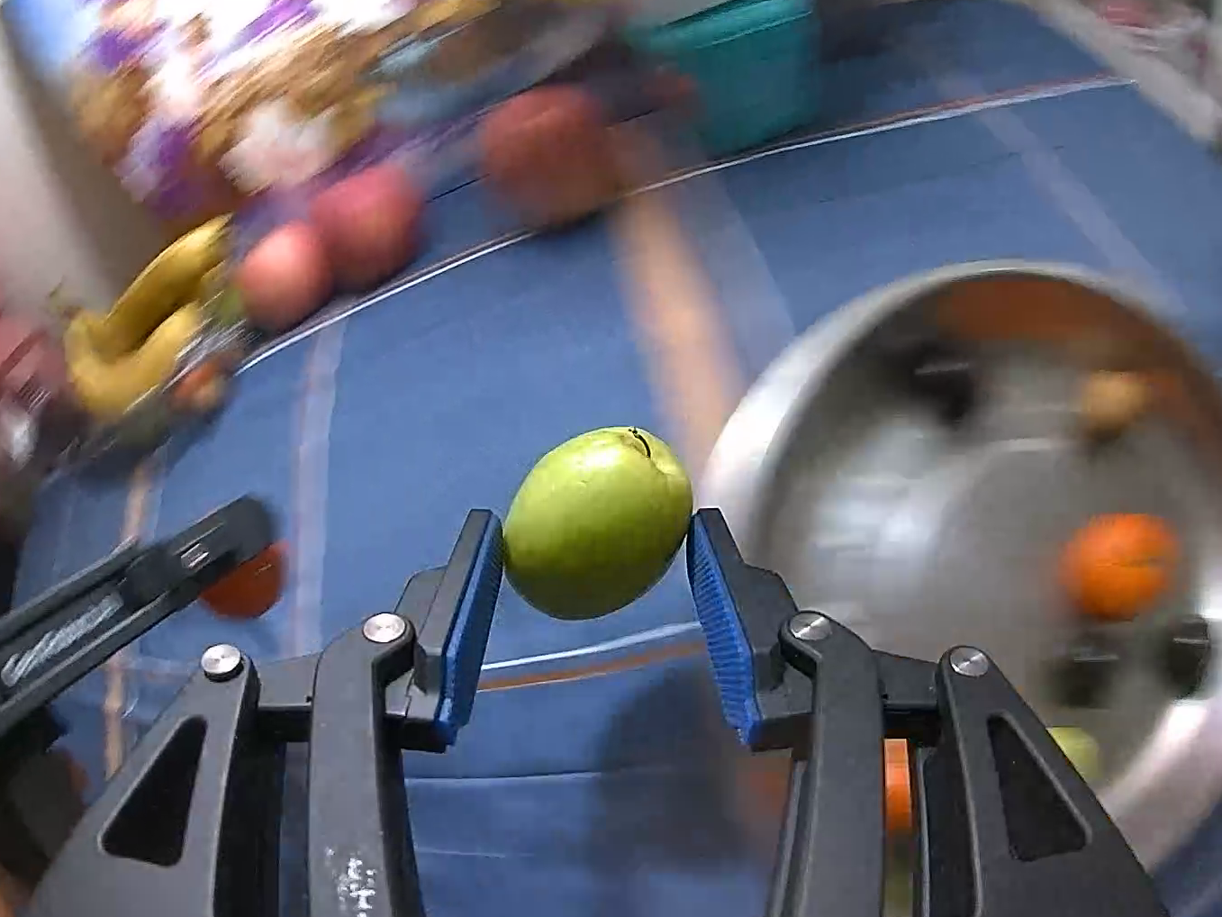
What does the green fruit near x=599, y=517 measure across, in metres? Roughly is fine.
That'd be about 0.03 m.
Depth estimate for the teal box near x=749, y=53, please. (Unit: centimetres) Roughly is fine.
The camera is 24 cm from the teal box near x=749, y=53.
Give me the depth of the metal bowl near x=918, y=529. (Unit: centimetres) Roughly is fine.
Depth: 16 cm.
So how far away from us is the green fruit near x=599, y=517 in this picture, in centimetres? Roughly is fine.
It's 11 cm away.
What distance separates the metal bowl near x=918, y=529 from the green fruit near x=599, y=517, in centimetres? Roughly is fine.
roughly 12 cm
